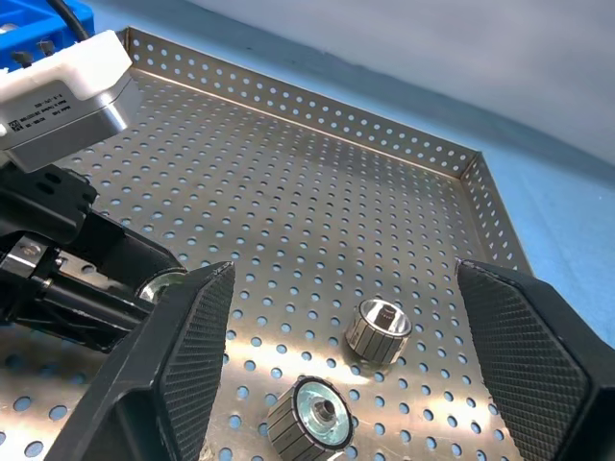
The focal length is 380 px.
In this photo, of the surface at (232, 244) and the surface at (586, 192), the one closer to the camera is the surface at (232, 244).
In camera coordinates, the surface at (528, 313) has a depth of 73 millimeters.
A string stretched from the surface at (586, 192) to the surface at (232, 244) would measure 528 millimeters.
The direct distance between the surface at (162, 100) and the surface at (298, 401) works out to 328 millimeters.
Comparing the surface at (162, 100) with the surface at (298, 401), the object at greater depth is the surface at (162, 100).
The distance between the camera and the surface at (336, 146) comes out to 419 millimeters.
